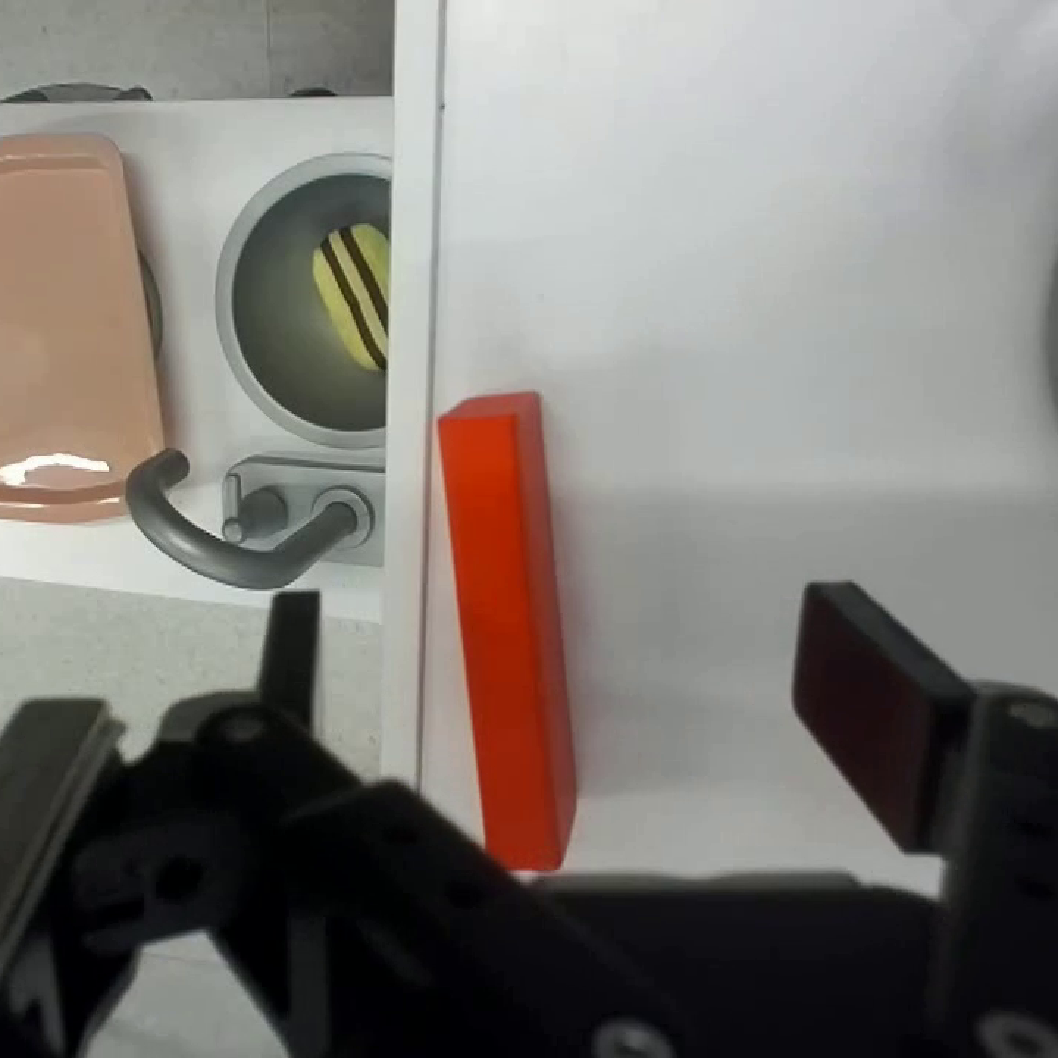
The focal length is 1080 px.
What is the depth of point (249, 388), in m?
0.641
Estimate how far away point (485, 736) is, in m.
0.206
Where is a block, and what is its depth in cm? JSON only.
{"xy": [501, 617], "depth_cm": 19.9}
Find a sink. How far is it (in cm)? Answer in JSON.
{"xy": [304, 397], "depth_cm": 64.8}
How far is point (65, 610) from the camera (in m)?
1.294
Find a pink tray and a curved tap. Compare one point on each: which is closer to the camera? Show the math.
Pink tray: at (41, 324), depth: about 65.8 cm
Curved tap: at (232, 559), depth: about 50.2 cm
Comparison: 50.2 < 65.8
Answer: curved tap
